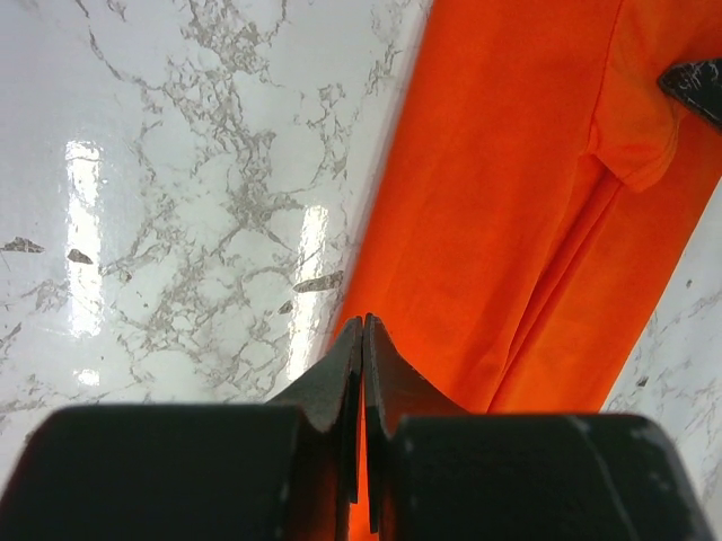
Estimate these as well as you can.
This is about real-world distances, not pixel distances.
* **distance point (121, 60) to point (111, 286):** 93 millimetres
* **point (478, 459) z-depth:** 31 millimetres
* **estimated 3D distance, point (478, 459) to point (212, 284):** 194 millimetres
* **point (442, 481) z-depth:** 30 millimetres
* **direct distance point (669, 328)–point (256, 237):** 320 millimetres
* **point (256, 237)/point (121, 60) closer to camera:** point (121, 60)
